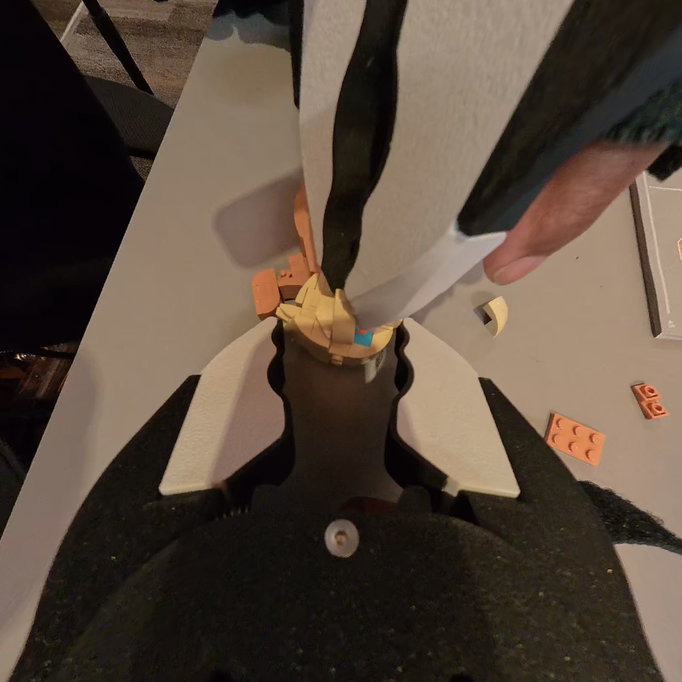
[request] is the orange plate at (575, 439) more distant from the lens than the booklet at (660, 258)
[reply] Nope.
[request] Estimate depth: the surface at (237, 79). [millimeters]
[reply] 212 mm.
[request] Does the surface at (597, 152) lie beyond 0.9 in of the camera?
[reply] Yep.
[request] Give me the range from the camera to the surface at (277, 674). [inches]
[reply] 1.4 in.
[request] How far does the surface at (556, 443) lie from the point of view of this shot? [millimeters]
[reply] 138 mm.
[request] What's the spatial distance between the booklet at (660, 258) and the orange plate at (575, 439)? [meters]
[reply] 0.118 m.
